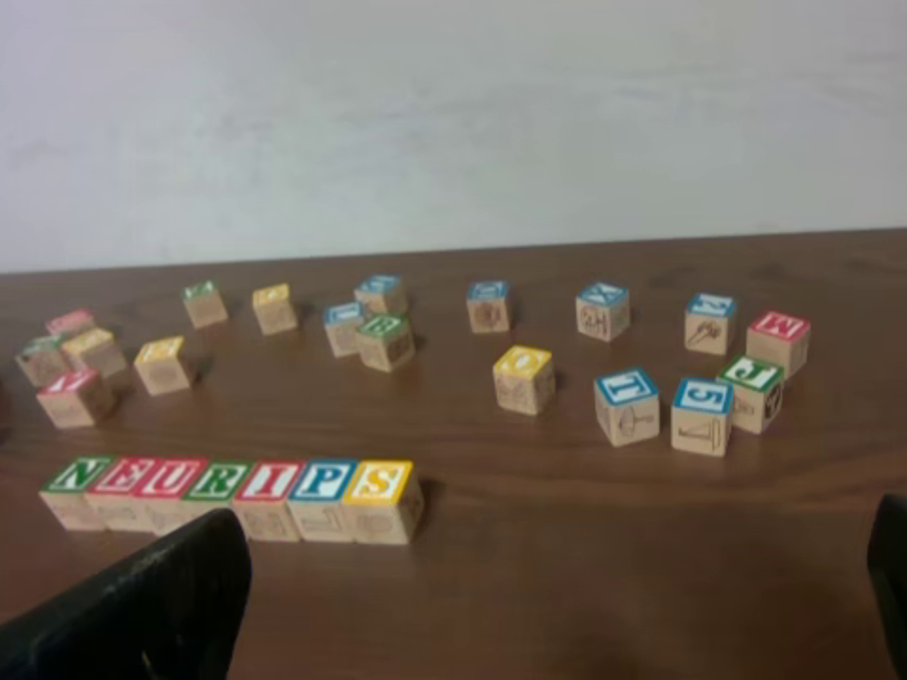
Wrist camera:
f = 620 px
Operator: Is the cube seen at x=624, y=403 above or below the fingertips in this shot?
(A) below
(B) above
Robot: B
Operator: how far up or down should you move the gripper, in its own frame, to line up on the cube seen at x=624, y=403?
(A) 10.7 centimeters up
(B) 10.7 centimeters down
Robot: B
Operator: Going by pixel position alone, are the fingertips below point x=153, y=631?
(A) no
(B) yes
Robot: A
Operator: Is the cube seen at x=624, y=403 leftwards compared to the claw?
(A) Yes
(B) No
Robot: B
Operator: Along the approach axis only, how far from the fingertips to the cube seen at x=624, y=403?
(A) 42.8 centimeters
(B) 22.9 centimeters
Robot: B
